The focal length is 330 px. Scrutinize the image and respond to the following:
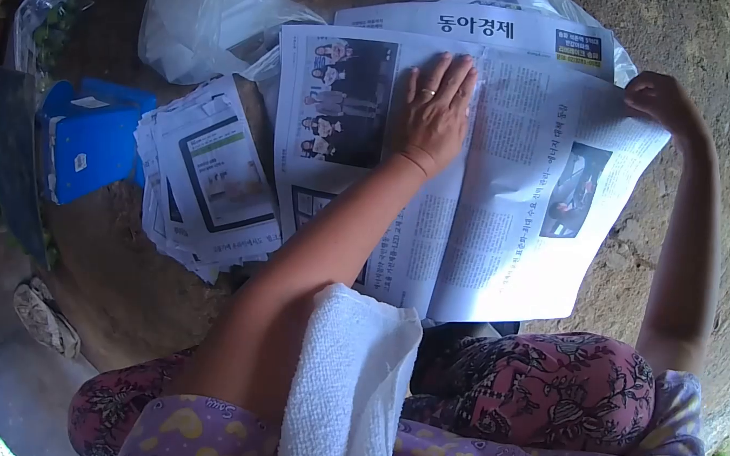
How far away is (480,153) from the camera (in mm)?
393

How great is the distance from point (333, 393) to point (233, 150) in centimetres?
43.2

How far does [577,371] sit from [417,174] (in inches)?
10.32

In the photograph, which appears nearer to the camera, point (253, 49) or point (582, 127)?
point (582, 127)

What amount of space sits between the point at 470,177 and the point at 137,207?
0.65 m

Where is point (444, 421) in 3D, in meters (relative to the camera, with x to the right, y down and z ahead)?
(0.071, 0.179, 0.262)

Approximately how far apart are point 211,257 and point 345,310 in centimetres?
44.4

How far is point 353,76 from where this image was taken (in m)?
0.40

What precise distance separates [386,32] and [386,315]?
0.34 metres

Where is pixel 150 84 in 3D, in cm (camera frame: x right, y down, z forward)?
(-41.7, -27.0, 49.7)

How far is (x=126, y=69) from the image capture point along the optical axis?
1.675ft

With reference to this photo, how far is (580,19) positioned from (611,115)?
149 millimetres

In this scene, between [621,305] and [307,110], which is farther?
[621,305]

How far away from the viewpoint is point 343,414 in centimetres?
16.6

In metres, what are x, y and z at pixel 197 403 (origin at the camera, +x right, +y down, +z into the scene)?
(-0.100, 0.104, 0.159)

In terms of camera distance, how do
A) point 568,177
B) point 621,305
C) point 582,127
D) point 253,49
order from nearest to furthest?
point 582,127 < point 568,177 < point 253,49 < point 621,305

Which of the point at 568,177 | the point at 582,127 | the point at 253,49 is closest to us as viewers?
the point at 582,127

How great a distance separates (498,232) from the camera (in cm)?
41.2

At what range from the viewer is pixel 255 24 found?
386mm

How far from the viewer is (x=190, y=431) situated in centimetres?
14.1

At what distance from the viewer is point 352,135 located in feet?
1.38

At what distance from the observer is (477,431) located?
21.3 centimetres

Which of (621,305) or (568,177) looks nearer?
(568,177)
